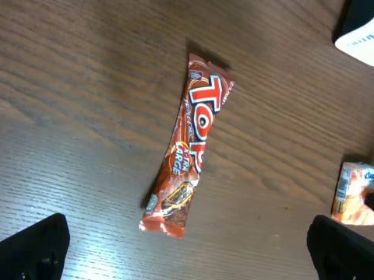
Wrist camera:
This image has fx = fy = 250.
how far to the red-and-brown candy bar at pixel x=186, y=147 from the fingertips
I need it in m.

0.147

